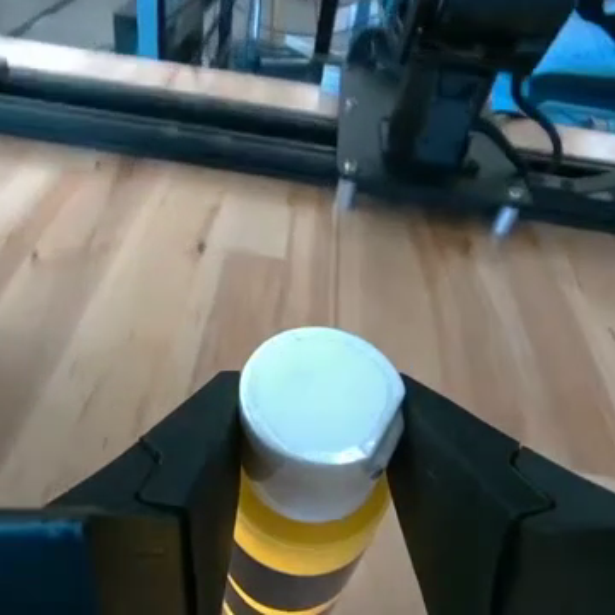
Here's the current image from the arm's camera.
What's the distance from my viewpoint to the yellow paint bottle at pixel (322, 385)?
A) 187 millimetres
B) 88 millimetres
C) 41 millimetres
D) 397 millimetres
Answer: B
